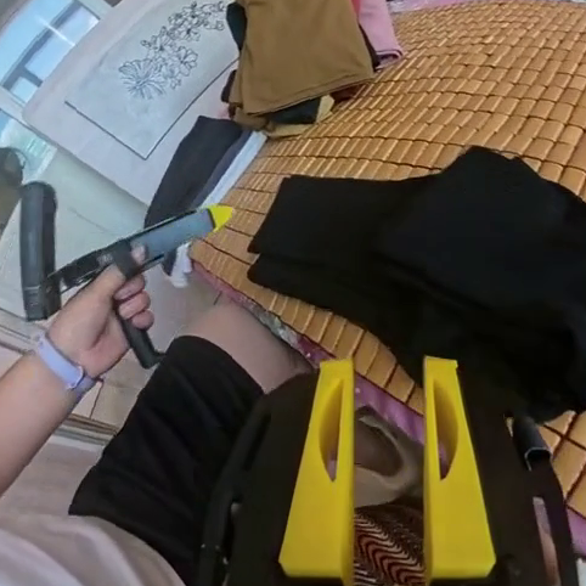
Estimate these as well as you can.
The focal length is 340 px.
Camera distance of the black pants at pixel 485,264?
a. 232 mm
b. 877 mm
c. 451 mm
a
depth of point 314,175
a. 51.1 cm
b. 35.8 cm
a
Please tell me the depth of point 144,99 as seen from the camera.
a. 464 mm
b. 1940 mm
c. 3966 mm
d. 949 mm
d
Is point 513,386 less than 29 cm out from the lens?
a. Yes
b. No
a
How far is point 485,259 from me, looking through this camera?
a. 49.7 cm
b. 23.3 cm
b
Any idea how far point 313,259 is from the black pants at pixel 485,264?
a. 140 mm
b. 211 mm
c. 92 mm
b
